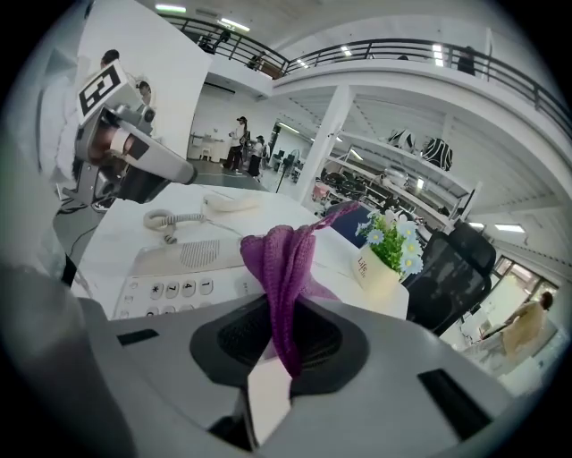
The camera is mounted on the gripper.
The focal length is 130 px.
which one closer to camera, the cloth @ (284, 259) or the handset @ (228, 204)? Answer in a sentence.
It looks like the cloth is nearer.
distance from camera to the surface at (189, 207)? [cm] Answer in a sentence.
The depth is 31.8 cm.
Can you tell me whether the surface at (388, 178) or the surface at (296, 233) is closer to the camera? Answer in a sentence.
The surface at (296, 233) is nearer.
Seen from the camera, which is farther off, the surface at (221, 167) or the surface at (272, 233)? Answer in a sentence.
The surface at (221, 167) is deeper.
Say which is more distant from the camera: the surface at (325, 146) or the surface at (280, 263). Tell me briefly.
Looks like the surface at (325, 146).
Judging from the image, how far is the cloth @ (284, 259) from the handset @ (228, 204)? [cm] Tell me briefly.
Best guess: 31.0 cm.
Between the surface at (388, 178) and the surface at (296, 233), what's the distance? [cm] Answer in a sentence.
The distance is about 180.9 cm.
